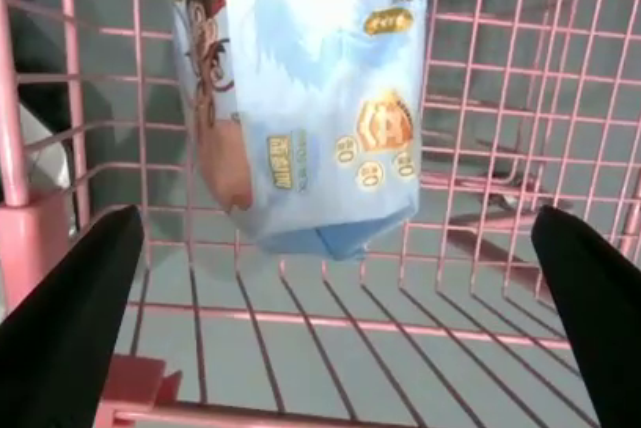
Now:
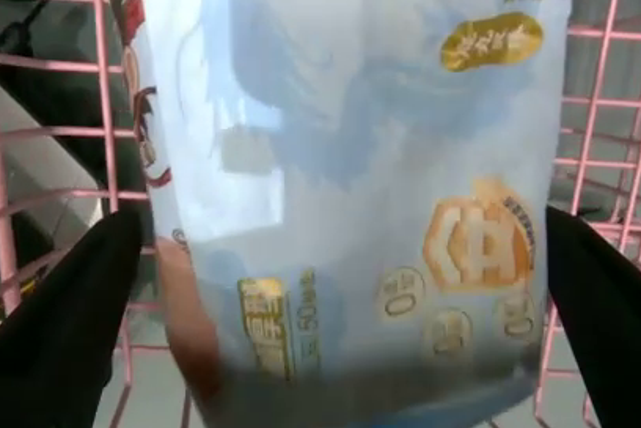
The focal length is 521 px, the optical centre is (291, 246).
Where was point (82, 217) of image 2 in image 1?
[51, 175]
